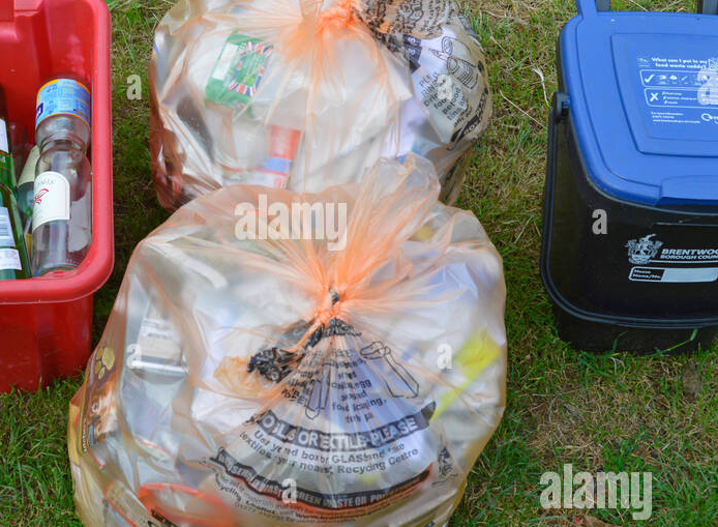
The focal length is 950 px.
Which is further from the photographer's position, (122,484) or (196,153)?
(196,153)

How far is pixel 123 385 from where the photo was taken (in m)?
1.70

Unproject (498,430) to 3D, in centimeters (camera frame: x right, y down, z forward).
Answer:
(32, 38, 221)

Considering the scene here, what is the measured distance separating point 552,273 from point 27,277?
3.97ft

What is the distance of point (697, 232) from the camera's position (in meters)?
1.94

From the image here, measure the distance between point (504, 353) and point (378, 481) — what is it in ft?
1.17

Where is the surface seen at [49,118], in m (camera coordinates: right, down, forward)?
(-0.72, -0.33, 2.14)

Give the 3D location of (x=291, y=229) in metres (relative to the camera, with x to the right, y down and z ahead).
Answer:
(-0.13, -0.06, 1.75)

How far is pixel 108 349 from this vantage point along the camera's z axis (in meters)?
1.81

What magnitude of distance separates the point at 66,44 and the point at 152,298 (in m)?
0.93

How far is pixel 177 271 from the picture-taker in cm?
171

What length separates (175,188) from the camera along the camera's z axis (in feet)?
7.06

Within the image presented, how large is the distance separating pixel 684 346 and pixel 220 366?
124cm

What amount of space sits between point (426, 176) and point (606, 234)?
388mm

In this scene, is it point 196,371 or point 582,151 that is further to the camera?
point 582,151

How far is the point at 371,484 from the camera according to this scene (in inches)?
62.3

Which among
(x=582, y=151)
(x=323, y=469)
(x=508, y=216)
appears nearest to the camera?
(x=323, y=469)

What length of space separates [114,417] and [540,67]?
1.71 metres

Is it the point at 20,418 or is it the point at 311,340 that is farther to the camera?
the point at 20,418

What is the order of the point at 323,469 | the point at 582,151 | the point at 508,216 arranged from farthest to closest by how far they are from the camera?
1. the point at 508,216
2. the point at 582,151
3. the point at 323,469

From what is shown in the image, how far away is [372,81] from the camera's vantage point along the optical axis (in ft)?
6.55

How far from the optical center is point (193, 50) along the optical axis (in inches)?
80.3

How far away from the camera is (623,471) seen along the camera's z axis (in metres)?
2.17
